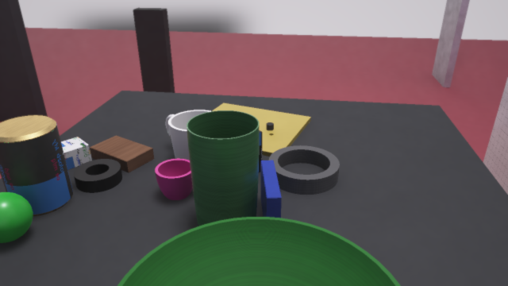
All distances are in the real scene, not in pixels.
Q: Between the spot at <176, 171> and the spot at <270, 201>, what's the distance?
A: around 18 centimetres
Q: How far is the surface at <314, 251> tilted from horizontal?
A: around 54 degrees
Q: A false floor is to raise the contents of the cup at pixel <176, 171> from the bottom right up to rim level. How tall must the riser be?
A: around 4 centimetres
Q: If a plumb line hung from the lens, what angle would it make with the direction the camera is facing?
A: around 64 degrees
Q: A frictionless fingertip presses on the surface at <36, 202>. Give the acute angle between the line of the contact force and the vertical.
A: around 90 degrees
